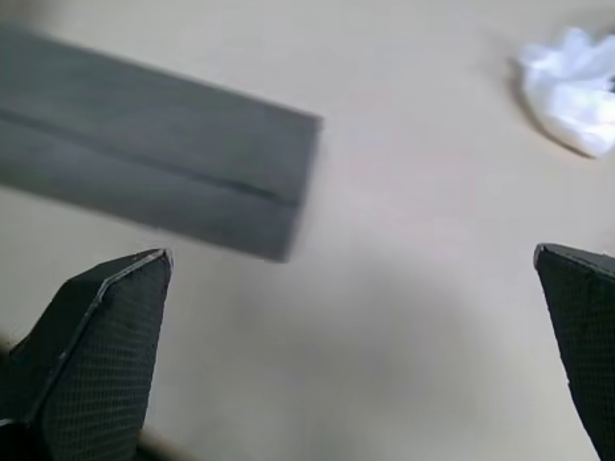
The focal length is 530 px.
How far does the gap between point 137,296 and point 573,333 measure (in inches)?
2.82

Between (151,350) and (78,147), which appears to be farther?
(78,147)

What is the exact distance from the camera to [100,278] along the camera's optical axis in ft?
0.250

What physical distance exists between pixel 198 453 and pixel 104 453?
9.7 centimetres

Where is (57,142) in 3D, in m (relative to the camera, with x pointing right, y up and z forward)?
(-0.081, 0.029, 0.171)

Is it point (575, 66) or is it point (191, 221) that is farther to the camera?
point (575, 66)

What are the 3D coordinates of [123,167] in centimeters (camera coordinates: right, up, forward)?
(-6.0, 2.1, 17.4)

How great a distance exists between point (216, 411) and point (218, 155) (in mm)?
84

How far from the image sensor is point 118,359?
0.243 ft

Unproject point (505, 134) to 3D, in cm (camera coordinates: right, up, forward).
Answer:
(10.3, 5.0, 27.5)

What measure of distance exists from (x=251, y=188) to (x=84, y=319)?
0.114 metres

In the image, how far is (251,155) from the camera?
185mm

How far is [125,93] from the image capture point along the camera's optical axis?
0.621ft

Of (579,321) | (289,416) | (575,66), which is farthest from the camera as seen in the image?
(575,66)

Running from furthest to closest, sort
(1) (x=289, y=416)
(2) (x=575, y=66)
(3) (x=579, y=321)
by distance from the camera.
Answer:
(2) (x=575, y=66)
(1) (x=289, y=416)
(3) (x=579, y=321)

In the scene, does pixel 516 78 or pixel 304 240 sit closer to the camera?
pixel 304 240

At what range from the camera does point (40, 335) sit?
64 mm

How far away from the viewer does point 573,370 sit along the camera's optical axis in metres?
0.088

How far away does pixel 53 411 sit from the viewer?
5.7 centimetres

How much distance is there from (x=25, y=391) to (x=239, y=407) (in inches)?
4.45

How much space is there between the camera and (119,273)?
0.080m

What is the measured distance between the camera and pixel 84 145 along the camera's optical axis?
0.173 meters

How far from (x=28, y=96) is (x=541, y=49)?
0.839 feet
